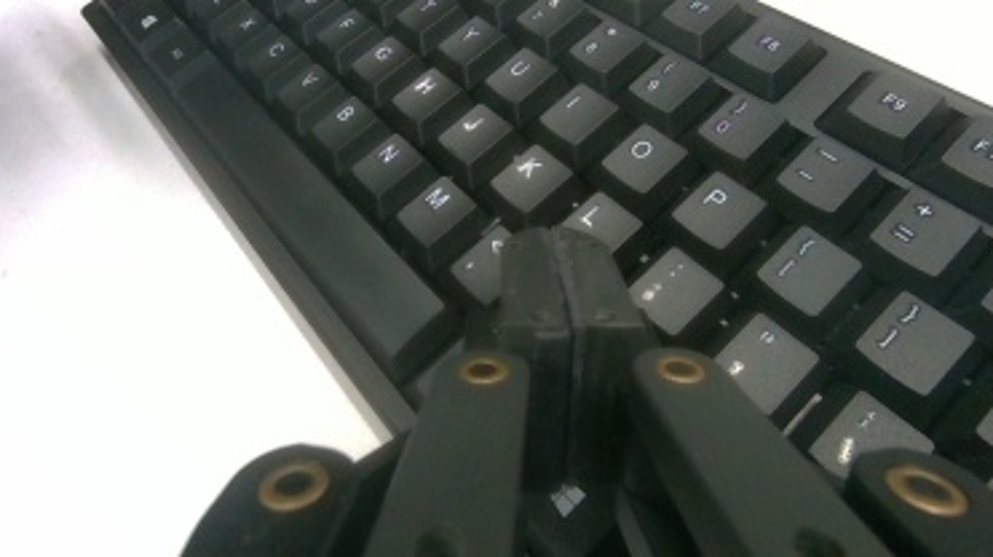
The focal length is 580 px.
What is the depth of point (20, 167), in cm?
18.8
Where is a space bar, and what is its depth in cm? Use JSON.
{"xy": [392, 311], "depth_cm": 11.6}
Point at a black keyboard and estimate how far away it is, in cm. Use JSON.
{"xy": [445, 81], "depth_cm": 14.3}
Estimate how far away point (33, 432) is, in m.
0.14
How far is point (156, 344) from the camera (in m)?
0.14
